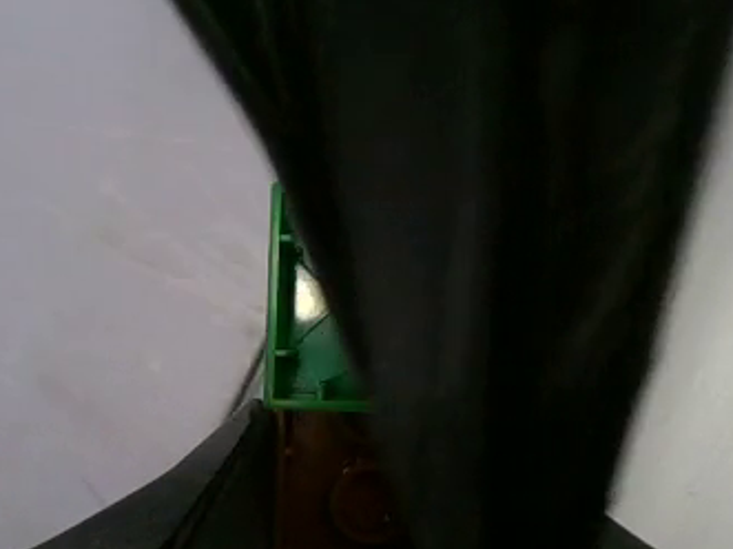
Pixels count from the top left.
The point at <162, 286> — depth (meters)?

I'd say 0.357 meters.

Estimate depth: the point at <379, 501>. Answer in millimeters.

Approximately 139 millimeters.

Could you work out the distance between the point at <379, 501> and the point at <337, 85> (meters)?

About 0.096 meters.

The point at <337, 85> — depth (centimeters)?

Close to 5.6 centimeters.

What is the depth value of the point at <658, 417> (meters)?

Maybe 0.275 meters.

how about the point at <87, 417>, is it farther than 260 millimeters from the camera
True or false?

true

